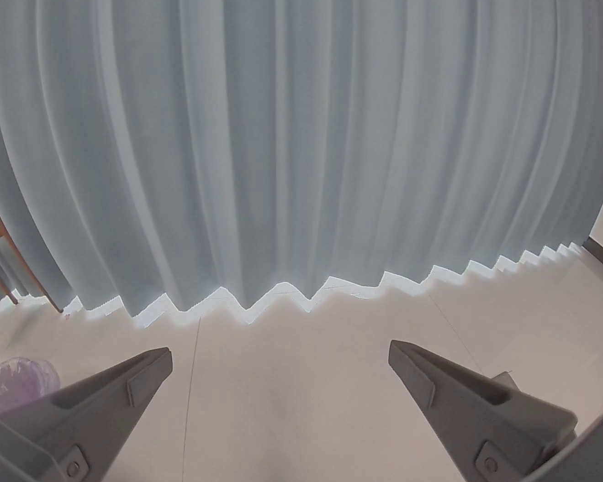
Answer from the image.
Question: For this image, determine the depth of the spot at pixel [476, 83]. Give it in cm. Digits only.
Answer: 44.6

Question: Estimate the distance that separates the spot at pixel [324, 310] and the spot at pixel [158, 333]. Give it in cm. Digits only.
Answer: 52.8

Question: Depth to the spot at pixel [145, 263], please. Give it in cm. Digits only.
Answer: 63.7

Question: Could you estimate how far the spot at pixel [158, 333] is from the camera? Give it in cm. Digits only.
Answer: 63.2

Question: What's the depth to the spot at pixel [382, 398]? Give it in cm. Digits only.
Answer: 50.1

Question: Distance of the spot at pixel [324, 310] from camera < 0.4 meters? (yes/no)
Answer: No.

